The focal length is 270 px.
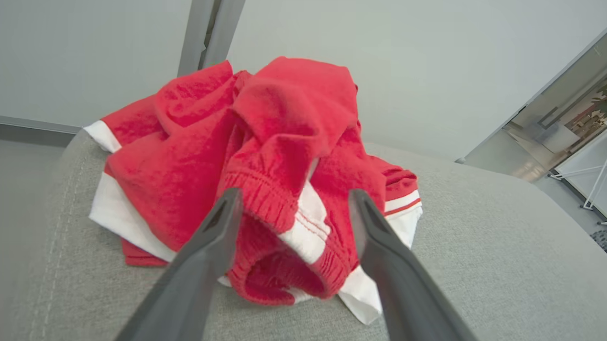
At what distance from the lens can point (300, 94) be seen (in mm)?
159

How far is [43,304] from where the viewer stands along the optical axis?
0.431 feet

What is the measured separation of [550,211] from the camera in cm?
61.8

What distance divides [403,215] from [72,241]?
248mm

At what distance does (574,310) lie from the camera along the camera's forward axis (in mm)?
320

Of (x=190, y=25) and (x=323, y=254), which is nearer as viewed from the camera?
(x=323, y=254)

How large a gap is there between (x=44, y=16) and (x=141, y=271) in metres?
0.487

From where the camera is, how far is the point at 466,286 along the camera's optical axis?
0.253 meters

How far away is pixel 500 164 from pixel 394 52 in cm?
209.0

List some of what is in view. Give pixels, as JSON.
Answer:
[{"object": "red cloth", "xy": [274, 142]}]

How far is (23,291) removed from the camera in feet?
0.431

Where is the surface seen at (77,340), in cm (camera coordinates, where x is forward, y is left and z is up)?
(11.9, 11.6, -8.7)

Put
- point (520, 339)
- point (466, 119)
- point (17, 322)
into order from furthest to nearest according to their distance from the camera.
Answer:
point (466, 119) > point (520, 339) > point (17, 322)

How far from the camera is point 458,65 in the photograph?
0.706 m

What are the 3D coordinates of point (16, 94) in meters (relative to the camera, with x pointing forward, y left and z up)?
(0.441, 0.513, 0.140)

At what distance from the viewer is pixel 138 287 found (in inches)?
5.62

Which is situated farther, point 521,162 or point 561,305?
point 521,162

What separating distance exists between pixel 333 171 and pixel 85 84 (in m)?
0.547
